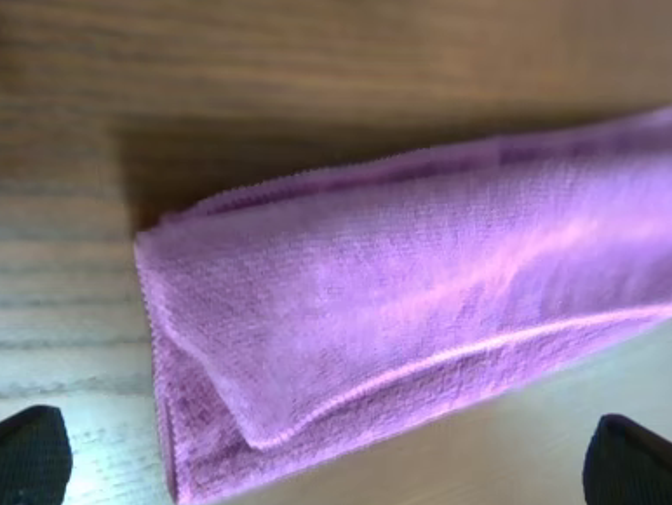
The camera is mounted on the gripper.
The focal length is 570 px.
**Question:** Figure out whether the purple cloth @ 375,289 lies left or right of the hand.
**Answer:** right

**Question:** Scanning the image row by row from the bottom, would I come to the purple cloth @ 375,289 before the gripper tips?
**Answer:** no

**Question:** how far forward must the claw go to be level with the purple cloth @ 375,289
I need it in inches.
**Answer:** 3 in

